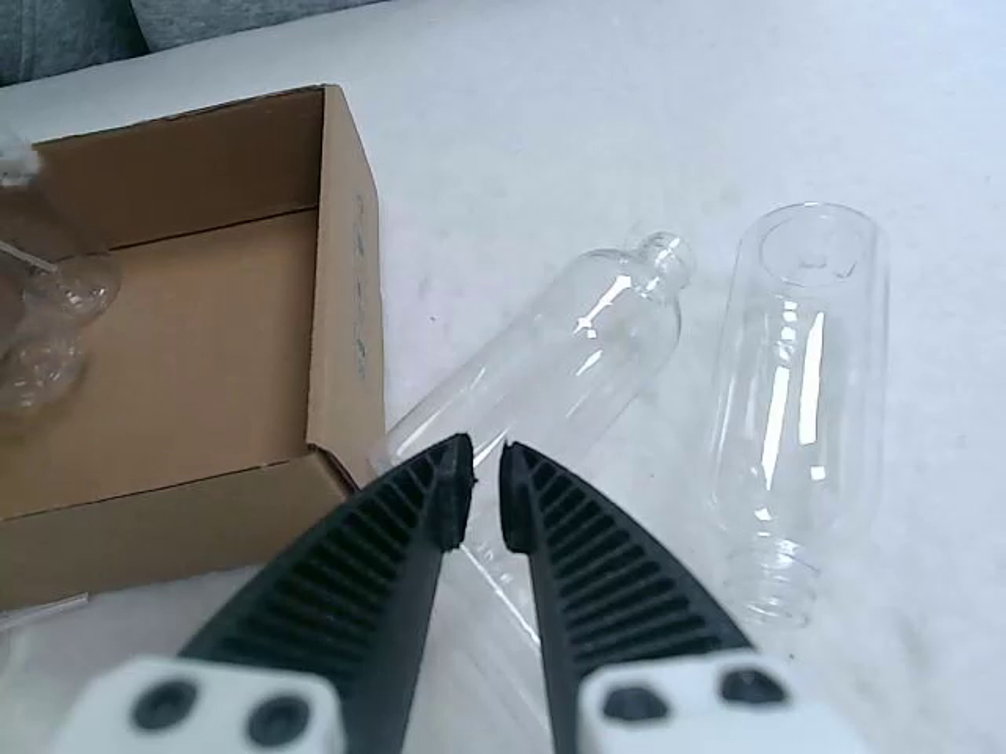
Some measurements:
Q: Tell me how wide the bottle at x=797, y=384 is.
[1] 16 mm
[2] 23 mm
[3] 48 mm
[4] 34 mm
A: [3]
Q: What is the depth value of the bottle at x=797, y=384?
[1] 105 mm
[2] 497 mm
[3] 228 mm
A: [3]
Q: Give me the range from the camera to the cardboard box at x=222, y=420.
[1] 69 mm
[2] 245 mm
[3] 130 mm
A: [2]
Q: How far do you reckon the cardboard box at x=222, y=420 is from the bottle at x=797, y=384?
[1] 853 mm
[2] 405 mm
[3] 192 mm
[4] 91 mm
A: [3]
